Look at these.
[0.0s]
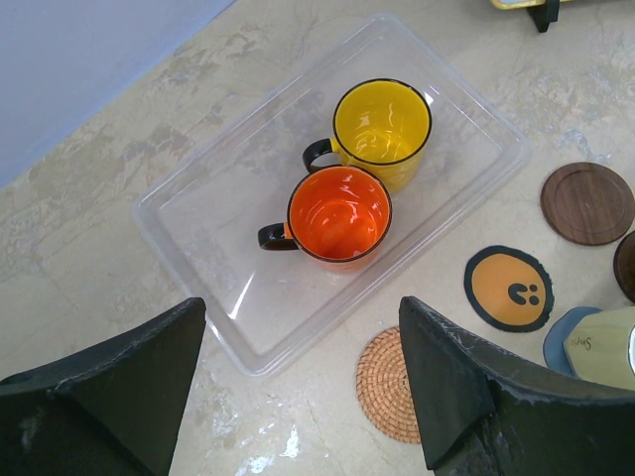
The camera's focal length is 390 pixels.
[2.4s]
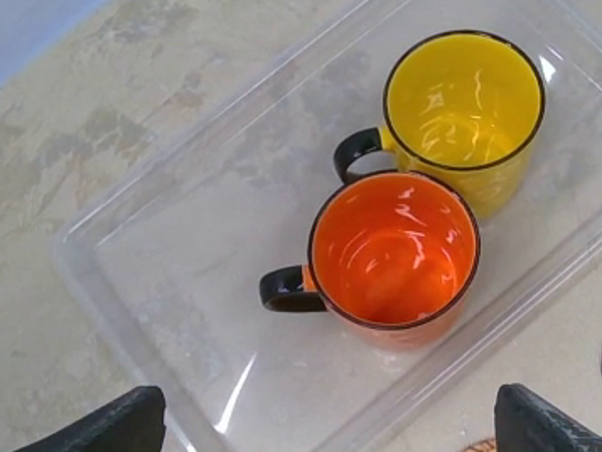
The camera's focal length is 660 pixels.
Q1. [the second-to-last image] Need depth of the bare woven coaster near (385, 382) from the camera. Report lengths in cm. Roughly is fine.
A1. I'd say 37 centimeters.

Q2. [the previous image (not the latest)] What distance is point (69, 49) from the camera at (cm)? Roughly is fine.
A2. About 42 centimeters.

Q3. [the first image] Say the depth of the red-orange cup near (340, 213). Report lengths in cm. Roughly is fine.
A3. Roughly 40 centimeters from the viewpoint.

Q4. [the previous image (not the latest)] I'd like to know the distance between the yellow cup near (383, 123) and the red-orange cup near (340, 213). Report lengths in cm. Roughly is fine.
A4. About 11 centimeters, straight-line.

